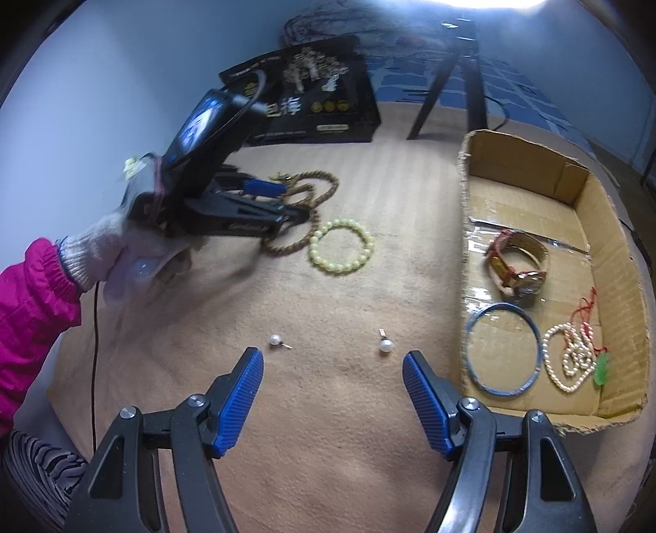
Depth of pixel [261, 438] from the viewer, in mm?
162 mm
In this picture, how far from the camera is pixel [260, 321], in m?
0.211 m
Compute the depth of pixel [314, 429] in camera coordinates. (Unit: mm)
159 mm
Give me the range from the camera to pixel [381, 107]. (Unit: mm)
363 mm
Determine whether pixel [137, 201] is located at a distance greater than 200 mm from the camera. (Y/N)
N
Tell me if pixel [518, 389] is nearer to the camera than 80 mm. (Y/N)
N
